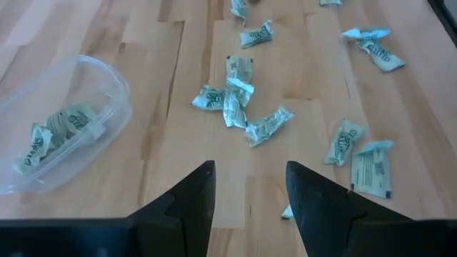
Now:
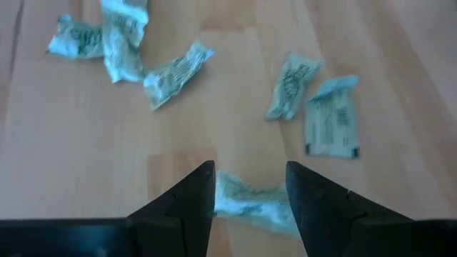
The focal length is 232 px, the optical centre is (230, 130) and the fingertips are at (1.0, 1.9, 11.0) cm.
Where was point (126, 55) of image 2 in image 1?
[238, 111]
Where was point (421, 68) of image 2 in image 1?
[446, 140]
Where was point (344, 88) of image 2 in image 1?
[381, 149]
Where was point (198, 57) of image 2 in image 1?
[283, 117]
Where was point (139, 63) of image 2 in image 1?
[244, 117]
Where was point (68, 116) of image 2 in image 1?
[199, 144]
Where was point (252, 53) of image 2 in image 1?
[317, 117]
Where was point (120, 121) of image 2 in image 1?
[230, 151]
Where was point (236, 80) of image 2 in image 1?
[306, 134]
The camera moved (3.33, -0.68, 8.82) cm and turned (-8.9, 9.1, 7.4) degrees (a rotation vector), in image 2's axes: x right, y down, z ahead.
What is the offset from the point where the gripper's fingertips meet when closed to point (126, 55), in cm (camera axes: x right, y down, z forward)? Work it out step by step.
Match in image 1: (238, 111)
Lens distortion: small
With the camera's turn undone = (238, 111) rotated by (8.9, -9.1, -7.4) degrees = (196, 75)
Shift in x = 196 − 126 = 70 px
Pixels from centre = 196 − 230 = -34 px
Depth = (focal length × move right − pixels from centre × move ahead) / shift = (232 × 3.33 − (-34) × 8.82) / 70 = (772.56 − (-299.88)) / 70 = 1072.44 / 70 = 15.3 cm
Right of the camera = (x − centre x) × depth / focal length = (126 − 230) × 15.3 / 232 = -6.9 cm
Down from the camera = (y − centre y) × depth / focal length = (55 − 130) × 15.3 / 232 = -4.9 cm
Offset = (right, down, depth) − fingertips = (-6.9, -4.9, 15.3) − (1.0, 1.9, 11.0) = (-7.9, -6.8, 4.3) cm
Between the fingers? no
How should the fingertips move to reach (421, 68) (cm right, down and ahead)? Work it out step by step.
Match in image 1: (446, 140)
Lens distortion: small
With the camera's turn undone = (446, 140) rotated by (8.9, -9.1, -7.4) degrees = (385, 82)
Shift in x = 385 − 421 = -36 px
Pixels from centre = 385 − 230 = 155 px
Depth = (focal length × move right − pixels from centre × move ahead) / shift = (232 × 3.33 − 155 × 8.82) / (-36) = (772.56 − 1367.1) / (-36) = -594.54 / (-36) = 16.5 cm
Right of the camera ≈ 13.8 cm
Down from the camera ≈ -4.5 cm
Offset = (right, down, depth) − fingertips = (13.8, -4.5, 16.5) − (1.0, 1.9, 11.0) = (12.8, -6.4, 5.5) cm
Between the fingers? no
